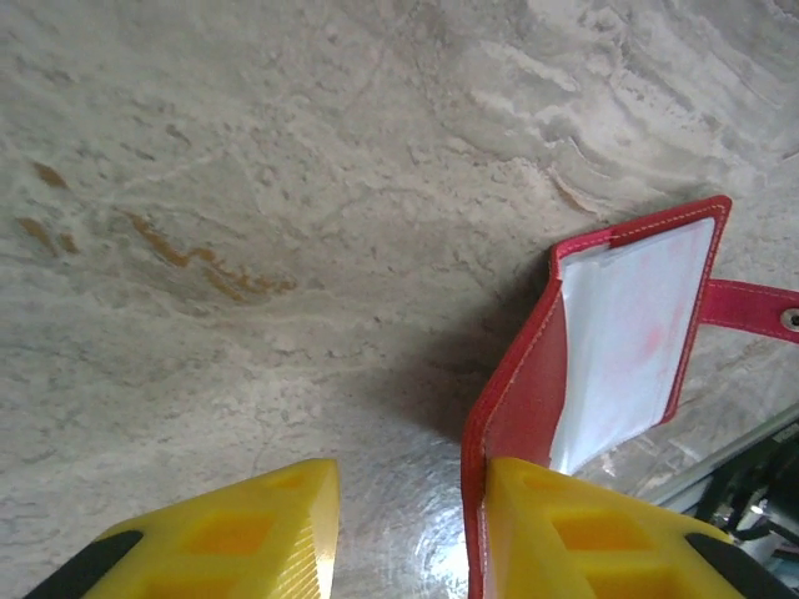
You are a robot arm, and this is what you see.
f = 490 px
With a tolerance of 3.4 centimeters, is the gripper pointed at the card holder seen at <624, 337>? No
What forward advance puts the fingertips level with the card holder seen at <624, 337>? 0.084 meters in the pointing direction.
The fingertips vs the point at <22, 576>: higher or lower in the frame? In the frame, the fingertips appear higher than the point at <22, 576>.
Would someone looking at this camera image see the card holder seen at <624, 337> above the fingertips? Yes.
